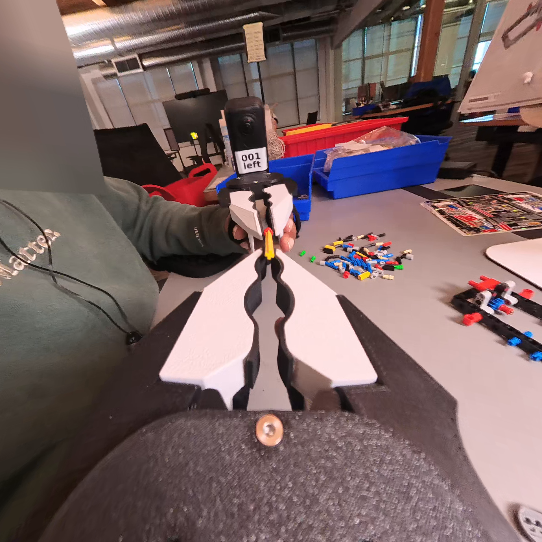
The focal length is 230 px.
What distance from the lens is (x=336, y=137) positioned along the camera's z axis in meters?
0.762

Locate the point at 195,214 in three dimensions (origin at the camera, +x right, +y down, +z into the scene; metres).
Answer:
(-0.132, -0.098, 0.397)

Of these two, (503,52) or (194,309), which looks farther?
(503,52)

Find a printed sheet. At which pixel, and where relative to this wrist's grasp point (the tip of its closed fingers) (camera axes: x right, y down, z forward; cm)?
[487,211], offset (39.6, -9.5, 26.4)

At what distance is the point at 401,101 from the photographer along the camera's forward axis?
302.2 centimetres

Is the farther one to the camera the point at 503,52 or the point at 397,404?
the point at 503,52

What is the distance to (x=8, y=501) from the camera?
139mm

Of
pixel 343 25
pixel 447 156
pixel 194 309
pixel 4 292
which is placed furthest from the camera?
pixel 343 25

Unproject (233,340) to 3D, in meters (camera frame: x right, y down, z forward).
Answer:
(-0.012, 0.023, 0.075)

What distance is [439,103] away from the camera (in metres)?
2.668

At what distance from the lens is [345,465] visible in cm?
4.5

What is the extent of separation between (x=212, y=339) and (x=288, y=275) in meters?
0.046

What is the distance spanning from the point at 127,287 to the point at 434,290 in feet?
1.216

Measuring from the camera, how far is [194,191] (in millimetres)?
924

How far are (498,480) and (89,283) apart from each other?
13.76 inches

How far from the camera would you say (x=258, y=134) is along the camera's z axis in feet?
0.881

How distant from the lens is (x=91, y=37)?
379.7cm

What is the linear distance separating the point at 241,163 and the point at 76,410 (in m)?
0.294
